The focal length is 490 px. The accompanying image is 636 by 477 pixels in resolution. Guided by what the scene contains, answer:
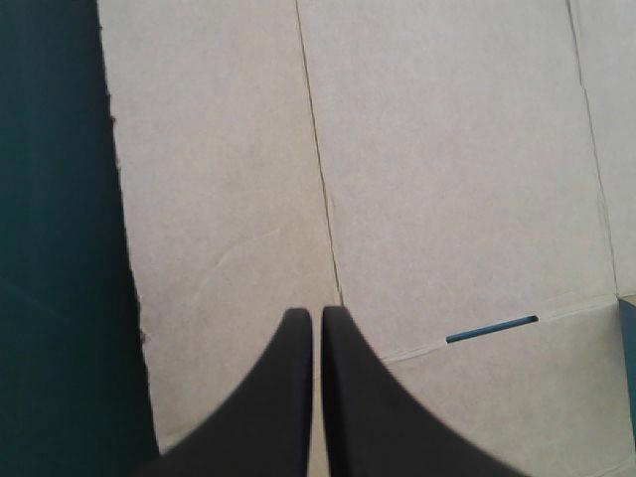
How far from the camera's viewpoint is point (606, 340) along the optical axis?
301 mm

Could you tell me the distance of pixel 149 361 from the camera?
22.9cm

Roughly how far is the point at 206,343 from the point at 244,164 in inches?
3.52

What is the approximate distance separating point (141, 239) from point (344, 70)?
13.7cm

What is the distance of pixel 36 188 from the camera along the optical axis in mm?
223

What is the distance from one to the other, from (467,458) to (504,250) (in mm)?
242

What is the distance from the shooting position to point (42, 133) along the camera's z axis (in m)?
0.23

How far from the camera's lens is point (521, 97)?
29.5 centimetres

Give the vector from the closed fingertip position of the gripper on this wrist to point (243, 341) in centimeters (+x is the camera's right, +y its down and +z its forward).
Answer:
(-3.6, 3.1, 12.1)

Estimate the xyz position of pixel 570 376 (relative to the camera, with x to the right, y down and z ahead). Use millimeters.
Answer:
(152, 96, 293)

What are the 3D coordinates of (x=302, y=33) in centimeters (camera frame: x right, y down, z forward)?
(-0.6, -9.6, 26.2)

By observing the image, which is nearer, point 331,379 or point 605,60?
point 331,379

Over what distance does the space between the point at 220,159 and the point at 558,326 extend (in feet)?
0.71

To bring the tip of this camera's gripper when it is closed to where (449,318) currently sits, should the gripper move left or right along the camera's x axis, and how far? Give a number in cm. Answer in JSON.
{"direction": "right", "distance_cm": 7.4}

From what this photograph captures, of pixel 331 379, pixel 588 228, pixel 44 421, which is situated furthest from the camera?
pixel 588 228

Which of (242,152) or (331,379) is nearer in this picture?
(331,379)

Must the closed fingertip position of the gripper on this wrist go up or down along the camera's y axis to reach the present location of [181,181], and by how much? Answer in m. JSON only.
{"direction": "up", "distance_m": 0.047}

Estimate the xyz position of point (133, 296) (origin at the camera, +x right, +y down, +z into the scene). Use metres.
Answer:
(-0.084, 0.039, 0.232)

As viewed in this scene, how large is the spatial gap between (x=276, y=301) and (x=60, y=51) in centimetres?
15.7

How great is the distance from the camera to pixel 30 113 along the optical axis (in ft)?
0.74

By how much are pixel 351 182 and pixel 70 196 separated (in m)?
0.14

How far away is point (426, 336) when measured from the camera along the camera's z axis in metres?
0.27

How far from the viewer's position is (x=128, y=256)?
0.23m

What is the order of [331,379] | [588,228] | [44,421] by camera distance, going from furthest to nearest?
[588,228] > [44,421] > [331,379]

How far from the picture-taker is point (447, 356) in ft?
0.89

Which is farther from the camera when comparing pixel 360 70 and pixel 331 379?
pixel 360 70

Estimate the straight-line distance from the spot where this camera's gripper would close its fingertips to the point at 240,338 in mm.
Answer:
130
